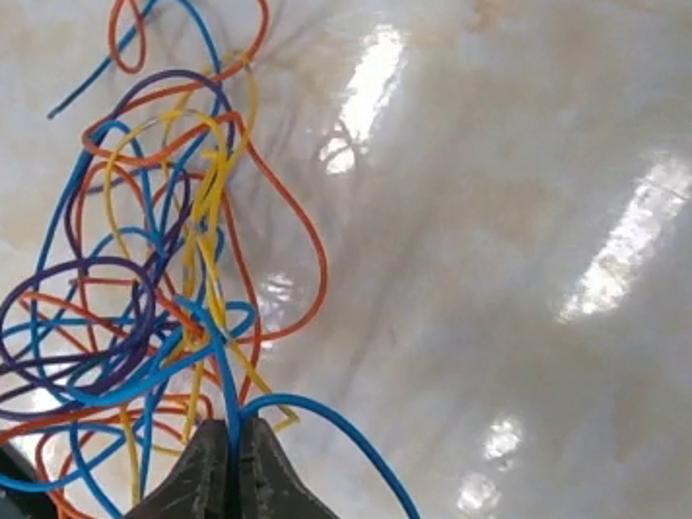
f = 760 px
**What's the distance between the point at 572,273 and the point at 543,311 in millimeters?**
11 mm

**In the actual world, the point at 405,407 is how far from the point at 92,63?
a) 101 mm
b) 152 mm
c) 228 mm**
b) 152 mm

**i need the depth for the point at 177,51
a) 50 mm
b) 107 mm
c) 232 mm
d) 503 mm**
c) 232 mm

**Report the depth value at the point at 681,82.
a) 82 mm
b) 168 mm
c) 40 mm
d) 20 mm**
b) 168 mm

